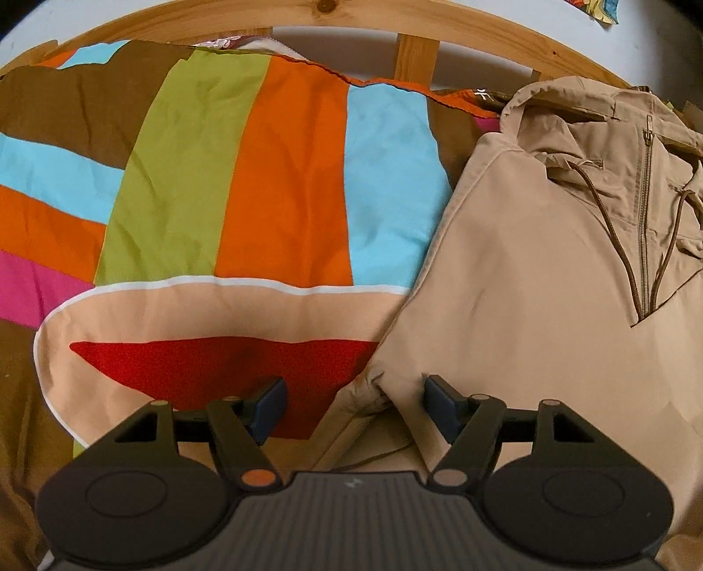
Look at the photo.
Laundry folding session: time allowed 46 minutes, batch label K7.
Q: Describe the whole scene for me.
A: A beige garment lies on a brightly coloured fabric, with a curved wooden frame behind them and a pale wall beyond. Dark gripper parts fill the bottom of the view.
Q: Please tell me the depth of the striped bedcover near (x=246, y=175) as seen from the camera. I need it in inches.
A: Looks like 8.5 in.
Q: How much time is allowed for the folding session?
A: 46 minutes
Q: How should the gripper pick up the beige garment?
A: Pinch a fold of the cloth gently and lift slowly, keeping clear of the zip and cords so they don't snag.
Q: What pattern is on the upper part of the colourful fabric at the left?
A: It has broad bands of colour, including green, orange, light blue and brown.
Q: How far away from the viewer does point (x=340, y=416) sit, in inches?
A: About 6.2 in.
